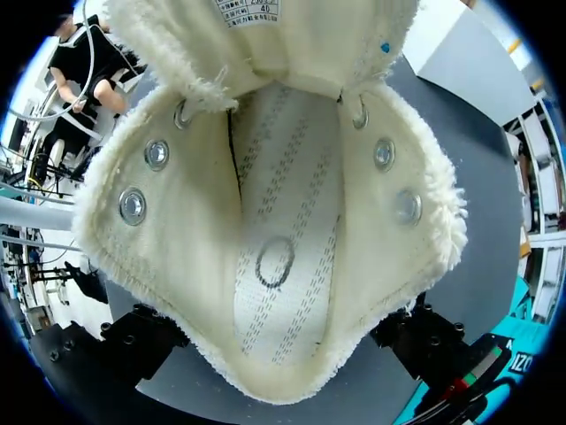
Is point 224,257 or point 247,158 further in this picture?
point 247,158

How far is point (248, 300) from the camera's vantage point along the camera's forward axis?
108mm

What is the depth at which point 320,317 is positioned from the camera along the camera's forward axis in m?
0.11

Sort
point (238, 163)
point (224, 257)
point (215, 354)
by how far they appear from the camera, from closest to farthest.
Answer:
point (215, 354) < point (224, 257) < point (238, 163)

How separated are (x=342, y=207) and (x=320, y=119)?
0.07 m

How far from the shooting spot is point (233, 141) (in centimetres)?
12.3

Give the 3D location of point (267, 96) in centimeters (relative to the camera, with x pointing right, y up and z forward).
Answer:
(-1.3, 8.9, 12.6)

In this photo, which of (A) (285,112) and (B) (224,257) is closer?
(B) (224,257)

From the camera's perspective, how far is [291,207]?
0.12 metres

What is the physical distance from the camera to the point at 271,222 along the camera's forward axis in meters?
0.12

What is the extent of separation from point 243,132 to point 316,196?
6.8cm

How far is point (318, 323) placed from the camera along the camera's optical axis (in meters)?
0.11

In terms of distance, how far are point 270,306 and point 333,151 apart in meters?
0.11

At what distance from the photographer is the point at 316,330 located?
10.5 cm

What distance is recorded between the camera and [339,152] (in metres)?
0.12

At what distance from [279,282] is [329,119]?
119 millimetres

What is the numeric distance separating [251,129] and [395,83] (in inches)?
6.60

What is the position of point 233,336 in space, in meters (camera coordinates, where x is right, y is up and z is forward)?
(-0.034, -0.083, 0.100)

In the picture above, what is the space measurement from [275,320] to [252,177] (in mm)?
95

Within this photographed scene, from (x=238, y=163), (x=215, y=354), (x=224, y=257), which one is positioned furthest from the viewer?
(x=238, y=163)

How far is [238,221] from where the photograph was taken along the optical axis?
114 millimetres

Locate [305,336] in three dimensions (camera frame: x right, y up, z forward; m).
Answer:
(0.014, -0.084, 0.104)
